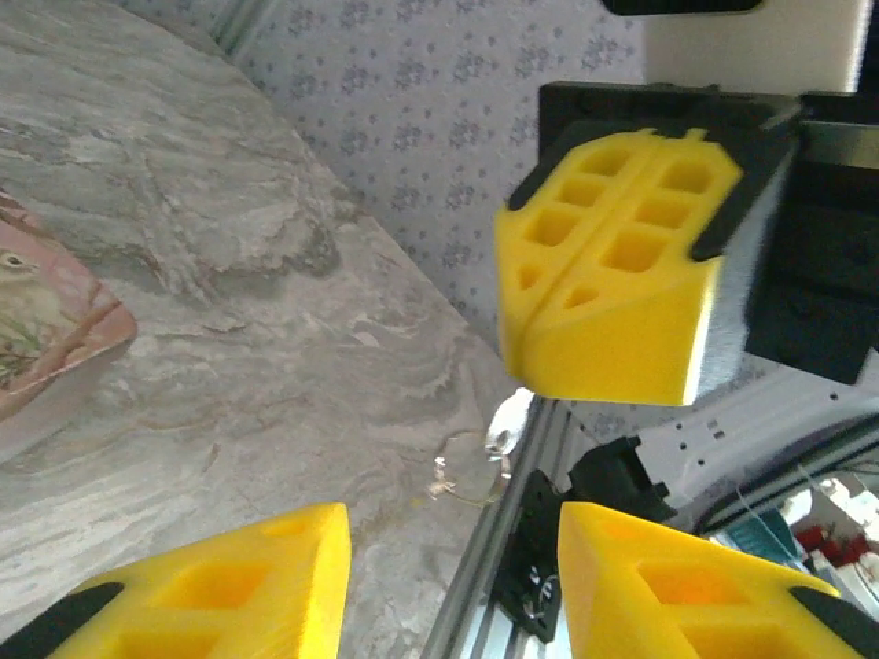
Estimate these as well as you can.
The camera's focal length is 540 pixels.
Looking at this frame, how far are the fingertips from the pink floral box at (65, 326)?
Distance is 0.233 m.

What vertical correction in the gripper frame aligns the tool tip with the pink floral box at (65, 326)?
Shift 0.031 m down.

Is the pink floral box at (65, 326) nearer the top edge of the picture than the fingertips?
Yes.

